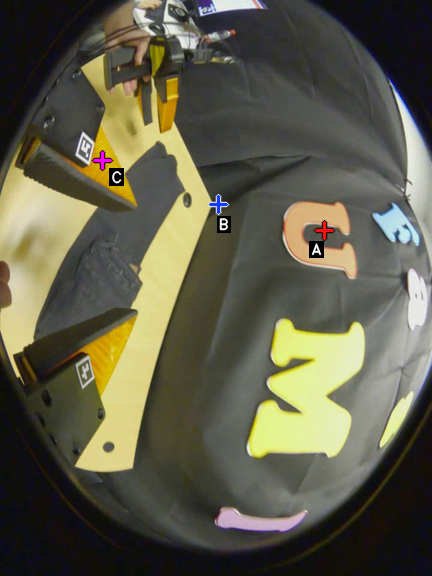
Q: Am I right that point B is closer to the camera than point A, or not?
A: No
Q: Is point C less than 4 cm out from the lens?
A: No
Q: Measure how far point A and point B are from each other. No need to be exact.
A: The segment joining point A and point B has a length of 41 cm.
